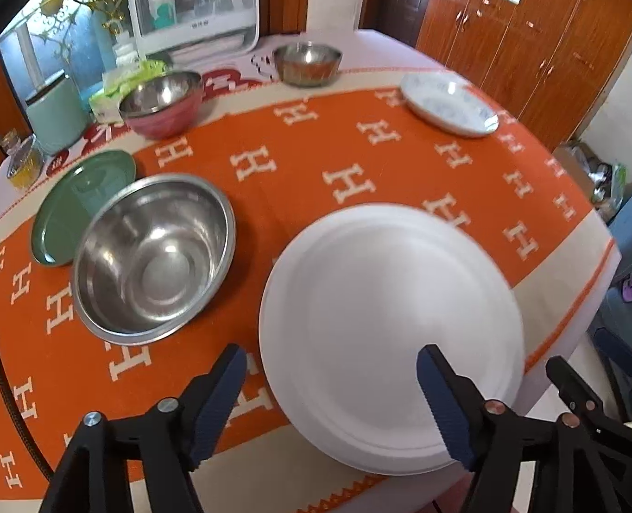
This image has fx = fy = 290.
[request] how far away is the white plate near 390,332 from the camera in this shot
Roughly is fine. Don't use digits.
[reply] Two hundred fourteen millimetres
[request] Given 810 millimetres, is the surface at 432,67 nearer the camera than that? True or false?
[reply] True
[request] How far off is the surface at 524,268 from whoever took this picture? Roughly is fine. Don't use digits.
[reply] Two hundred sixty-one millimetres
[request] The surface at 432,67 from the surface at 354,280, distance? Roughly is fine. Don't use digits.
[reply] Six hundred eleven millimetres
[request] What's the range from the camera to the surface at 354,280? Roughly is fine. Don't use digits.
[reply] Two hundred thirty-two millimetres
